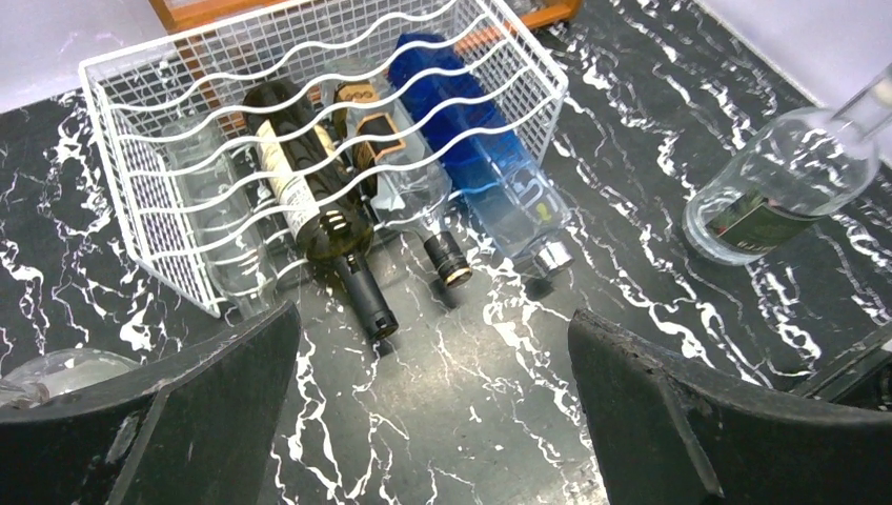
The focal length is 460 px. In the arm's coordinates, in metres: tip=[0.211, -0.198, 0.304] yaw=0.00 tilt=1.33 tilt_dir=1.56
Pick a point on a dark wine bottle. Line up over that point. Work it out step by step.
Dark wine bottle: at (310, 204)
Spot straight below the gripper: (418, 416)
Gap right in the image: about -0.100 m
Gap up in the image: about 0.168 m
Image right, in the arm's axes = (cos(yaw), sin(yaw)) = (cos(0.00), sin(0.00)) = (1.000, 0.000)
Image up, in the arm's axes = (-sin(yaw), cos(yaw)) = (0.000, 1.000)
Move = gap right * image right + gap up * image up = -0.100 * (1.000, 0.000) + 0.168 * (0.000, 1.000) = (-0.100, 0.168) m
Target = tip + move = (0.211, -0.198) + (-0.100, 0.168) = (0.111, -0.030) m
Length of the move = sqrt((-0.100)^2 + 0.168^2) = 0.196 m
Lined up before the move (within 0.02 m)? 0.196 >= 0.02, so no
